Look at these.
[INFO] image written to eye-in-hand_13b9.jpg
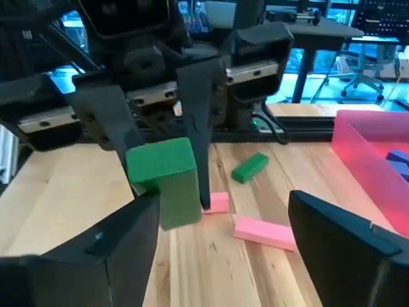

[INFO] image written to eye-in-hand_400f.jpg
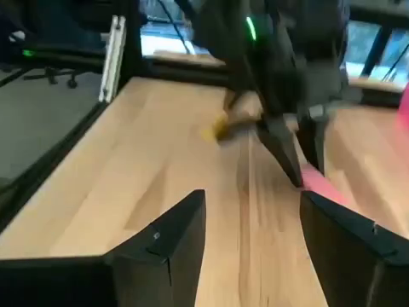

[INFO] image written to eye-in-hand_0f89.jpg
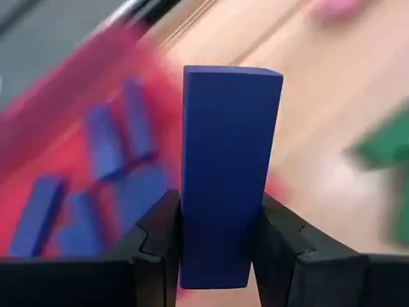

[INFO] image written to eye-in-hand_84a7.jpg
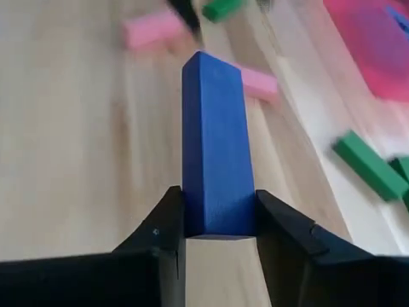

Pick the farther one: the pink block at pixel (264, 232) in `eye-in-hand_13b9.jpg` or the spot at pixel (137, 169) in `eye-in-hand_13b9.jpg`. the pink block at pixel (264, 232) in `eye-in-hand_13b9.jpg`
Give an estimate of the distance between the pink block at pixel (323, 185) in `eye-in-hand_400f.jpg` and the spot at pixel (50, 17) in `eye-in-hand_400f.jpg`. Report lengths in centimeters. 243.8 cm
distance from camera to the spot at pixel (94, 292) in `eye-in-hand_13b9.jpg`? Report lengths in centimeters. 5.4 cm
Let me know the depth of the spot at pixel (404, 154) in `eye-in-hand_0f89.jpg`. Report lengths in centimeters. 21.7 cm
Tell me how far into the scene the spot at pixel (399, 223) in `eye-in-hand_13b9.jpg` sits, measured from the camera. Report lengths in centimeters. 35.4 cm
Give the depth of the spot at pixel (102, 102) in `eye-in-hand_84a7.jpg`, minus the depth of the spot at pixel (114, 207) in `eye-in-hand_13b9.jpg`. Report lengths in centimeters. -12.2 cm
